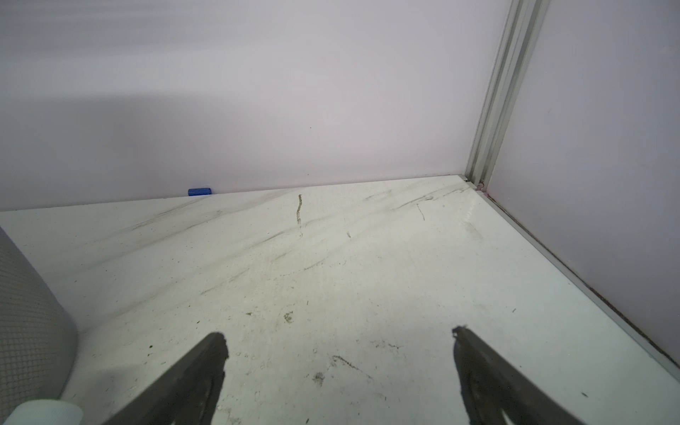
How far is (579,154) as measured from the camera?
287 mm

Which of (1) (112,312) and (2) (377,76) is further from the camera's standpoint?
(2) (377,76)

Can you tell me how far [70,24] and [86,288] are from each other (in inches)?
11.85

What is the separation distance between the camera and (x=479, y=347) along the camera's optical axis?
0.08 metres

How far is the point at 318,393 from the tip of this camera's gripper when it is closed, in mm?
108

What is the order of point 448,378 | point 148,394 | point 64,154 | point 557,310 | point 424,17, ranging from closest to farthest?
point 148,394 → point 448,378 → point 557,310 → point 424,17 → point 64,154

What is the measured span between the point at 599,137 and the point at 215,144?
505 mm

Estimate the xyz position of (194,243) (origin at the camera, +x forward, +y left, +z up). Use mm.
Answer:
(299, 176, -45)

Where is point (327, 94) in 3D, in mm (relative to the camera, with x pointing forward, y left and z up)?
(366, 14, 159)

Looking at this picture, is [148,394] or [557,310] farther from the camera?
[557,310]

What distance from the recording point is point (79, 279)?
0.26 meters

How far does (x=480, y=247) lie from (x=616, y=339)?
118 mm

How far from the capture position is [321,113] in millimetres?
379

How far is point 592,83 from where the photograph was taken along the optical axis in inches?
10.55

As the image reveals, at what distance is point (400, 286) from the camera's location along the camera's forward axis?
24.1cm

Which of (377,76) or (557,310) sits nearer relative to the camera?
(557,310)

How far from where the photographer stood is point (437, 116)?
40.1 cm

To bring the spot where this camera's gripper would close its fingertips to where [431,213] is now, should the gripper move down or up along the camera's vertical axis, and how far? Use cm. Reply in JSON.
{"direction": "up", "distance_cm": 4.0}

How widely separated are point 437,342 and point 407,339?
2.4cm

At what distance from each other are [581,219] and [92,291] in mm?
558

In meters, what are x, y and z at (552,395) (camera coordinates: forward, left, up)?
(0.166, -0.151, -0.124)

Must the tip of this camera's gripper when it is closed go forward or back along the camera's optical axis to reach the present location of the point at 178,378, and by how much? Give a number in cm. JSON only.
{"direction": "back", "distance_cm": 2.4}

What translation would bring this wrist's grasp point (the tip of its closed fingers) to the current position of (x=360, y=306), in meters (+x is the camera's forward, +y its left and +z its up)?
(0.130, -0.024, -0.038)

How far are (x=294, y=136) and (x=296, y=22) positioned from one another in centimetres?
14.4

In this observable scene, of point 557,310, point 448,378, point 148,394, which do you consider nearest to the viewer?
point 148,394

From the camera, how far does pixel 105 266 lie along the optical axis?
0.895ft

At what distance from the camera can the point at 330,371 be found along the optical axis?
0.597 ft
